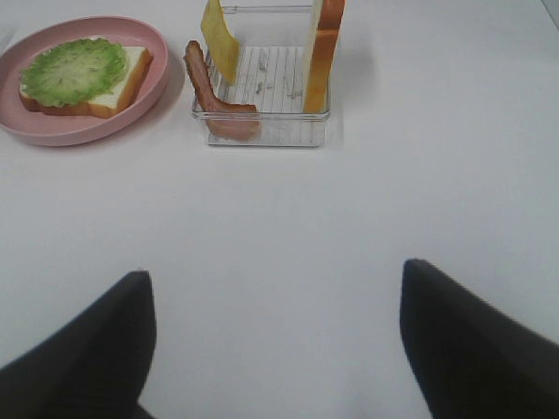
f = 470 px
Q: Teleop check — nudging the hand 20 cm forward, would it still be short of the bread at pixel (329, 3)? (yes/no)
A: yes
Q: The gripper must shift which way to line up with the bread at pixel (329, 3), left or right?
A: right
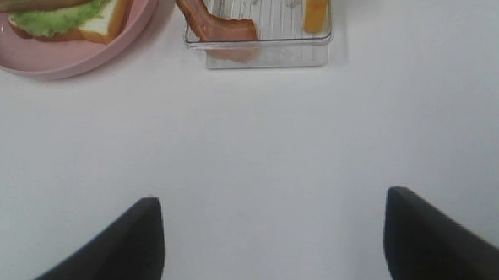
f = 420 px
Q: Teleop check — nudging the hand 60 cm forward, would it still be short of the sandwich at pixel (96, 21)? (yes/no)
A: no
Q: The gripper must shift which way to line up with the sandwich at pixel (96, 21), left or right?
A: left
